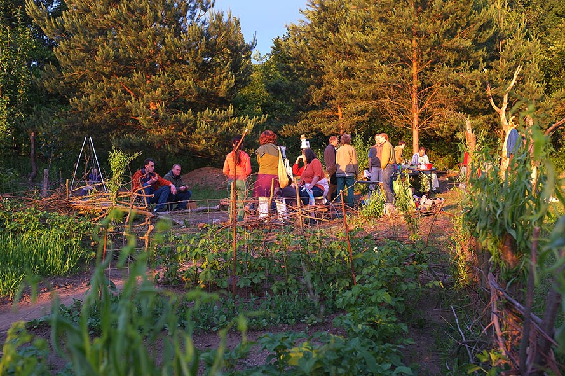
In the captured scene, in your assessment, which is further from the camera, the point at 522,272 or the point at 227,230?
the point at 227,230

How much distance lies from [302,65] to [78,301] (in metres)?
19.5

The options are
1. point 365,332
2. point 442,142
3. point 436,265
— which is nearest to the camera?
point 365,332

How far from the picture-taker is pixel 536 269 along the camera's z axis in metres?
1.65

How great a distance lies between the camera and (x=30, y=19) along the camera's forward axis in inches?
755

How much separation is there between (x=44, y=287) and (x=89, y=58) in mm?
13313

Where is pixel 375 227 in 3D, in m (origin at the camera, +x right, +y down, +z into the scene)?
(1.21, 0.51, 6.64)

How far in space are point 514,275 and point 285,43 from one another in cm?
2238

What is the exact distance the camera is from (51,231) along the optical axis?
19.2 ft

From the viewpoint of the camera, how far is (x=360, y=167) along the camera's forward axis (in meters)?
17.8

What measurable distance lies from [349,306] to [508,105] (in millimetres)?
18692

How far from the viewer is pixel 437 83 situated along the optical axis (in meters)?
18.2

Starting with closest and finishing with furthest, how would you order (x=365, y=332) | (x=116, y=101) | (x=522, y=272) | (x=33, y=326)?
1. (x=522, y=272)
2. (x=365, y=332)
3. (x=33, y=326)
4. (x=116, y=101)

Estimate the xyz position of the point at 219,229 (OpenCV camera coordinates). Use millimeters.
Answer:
(-595, 397, 4840)

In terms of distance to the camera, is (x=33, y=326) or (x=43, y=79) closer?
(x=33, y=326)

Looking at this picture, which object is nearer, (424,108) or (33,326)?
(33,326)

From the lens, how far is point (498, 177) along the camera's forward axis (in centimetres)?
243

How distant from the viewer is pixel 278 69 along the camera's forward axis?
23.8 m

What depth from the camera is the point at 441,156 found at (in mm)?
23281

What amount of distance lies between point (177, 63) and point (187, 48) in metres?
0.62

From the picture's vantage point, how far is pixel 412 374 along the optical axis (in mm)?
2186

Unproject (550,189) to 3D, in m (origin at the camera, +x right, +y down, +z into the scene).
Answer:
(0.71, 0.00, 1.36)

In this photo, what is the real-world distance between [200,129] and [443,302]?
13262 mm
